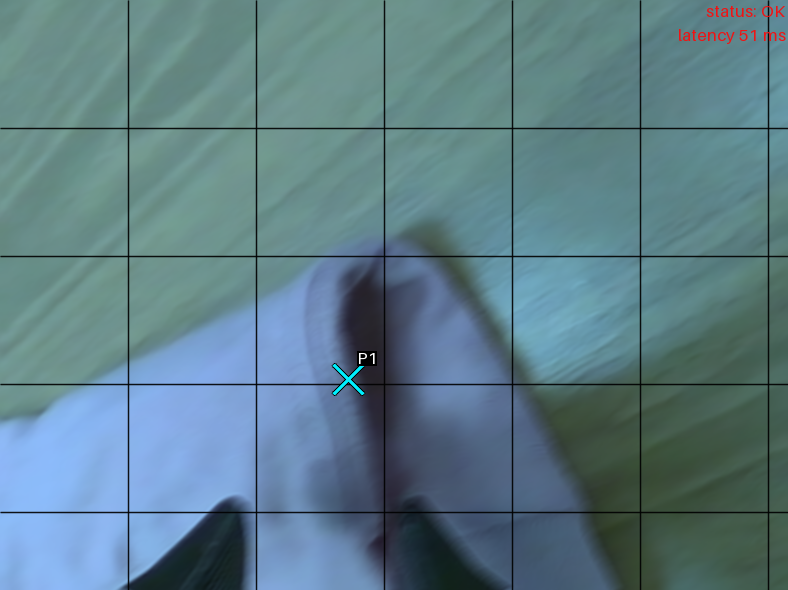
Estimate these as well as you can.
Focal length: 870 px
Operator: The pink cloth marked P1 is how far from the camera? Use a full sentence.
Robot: The pink cloth marked P1 lies at roughly 15.4 cm from the camera.
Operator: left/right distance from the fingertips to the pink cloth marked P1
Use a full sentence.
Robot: With respect to the gripper tips, the lateral displacement of the pink cloth marked P1 is 0.5 cm to the right.
